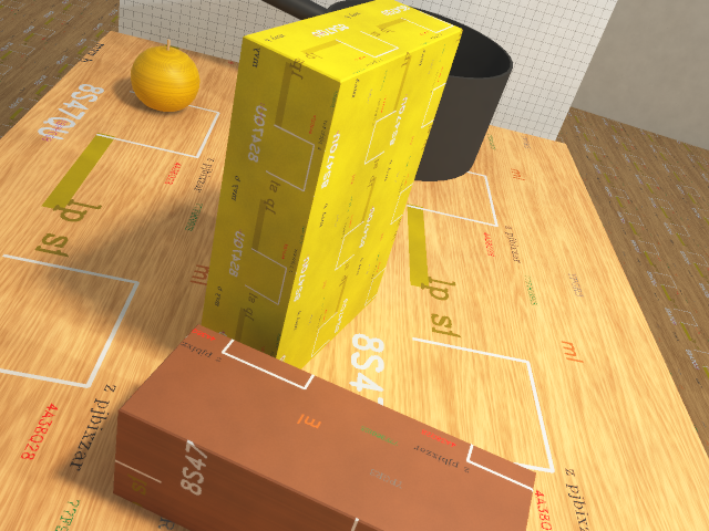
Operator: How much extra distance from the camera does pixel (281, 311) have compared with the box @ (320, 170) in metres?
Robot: 0.05 m
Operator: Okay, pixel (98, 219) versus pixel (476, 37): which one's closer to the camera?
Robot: Pixel (98, 219)
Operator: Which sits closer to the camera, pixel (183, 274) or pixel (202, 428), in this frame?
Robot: Pixel (202, 428)
